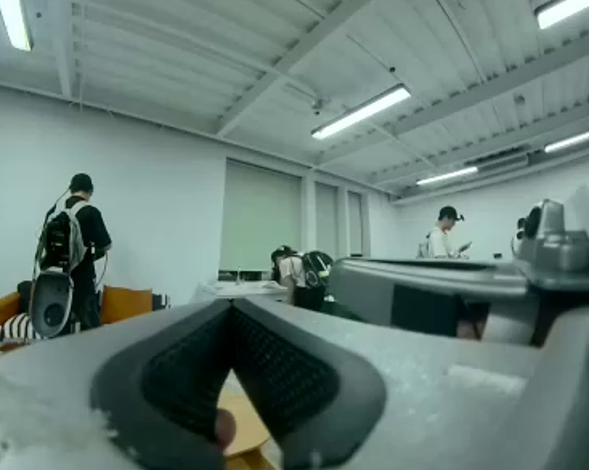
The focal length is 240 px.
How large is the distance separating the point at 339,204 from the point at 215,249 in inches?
102.35

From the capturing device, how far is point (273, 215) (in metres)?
3.603

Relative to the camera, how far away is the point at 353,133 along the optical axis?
126.77 inches

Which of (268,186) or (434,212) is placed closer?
(268,186)

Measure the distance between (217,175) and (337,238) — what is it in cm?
254.1

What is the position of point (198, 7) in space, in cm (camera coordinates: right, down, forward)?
(-57.1, -156.1, 109.7)

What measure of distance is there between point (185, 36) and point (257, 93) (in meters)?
0.891

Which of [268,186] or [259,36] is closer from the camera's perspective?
[259,36]

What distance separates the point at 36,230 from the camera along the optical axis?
149.4 centimetres

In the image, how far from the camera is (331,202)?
4537 mm

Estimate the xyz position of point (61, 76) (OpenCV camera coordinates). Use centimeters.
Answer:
(-207.5, -139.0, 120.2)

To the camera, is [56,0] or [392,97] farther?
[392,97]

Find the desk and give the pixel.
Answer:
(243,421)

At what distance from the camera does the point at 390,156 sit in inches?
157.32

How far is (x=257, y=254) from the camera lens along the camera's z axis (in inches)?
133.30

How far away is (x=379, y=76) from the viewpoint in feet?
6.611

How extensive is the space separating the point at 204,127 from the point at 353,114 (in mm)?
1744

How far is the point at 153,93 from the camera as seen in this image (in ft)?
6.477
